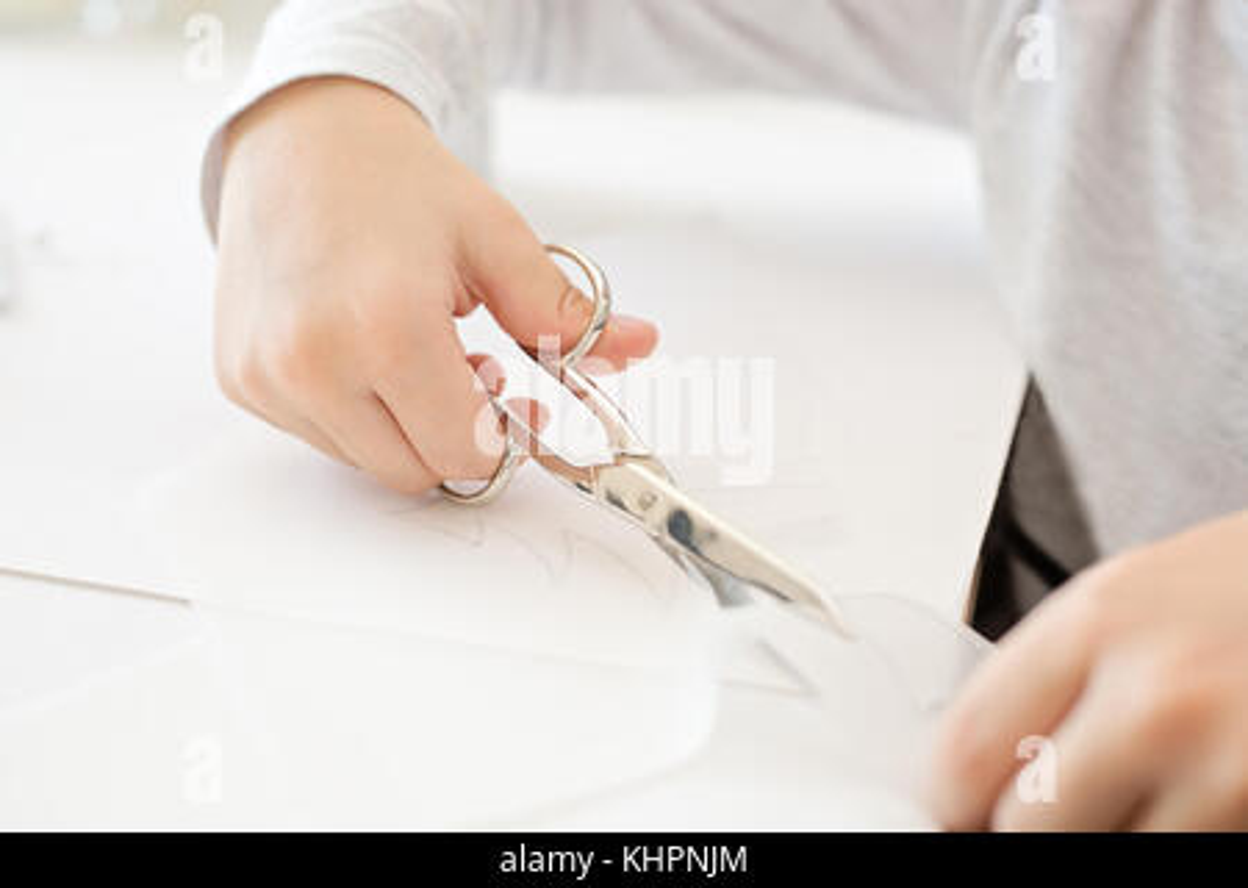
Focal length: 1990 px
What is the depth value of the scissors located at (647,484) (metres)? The scissors located at (647,484) sits about 0.496 m away.
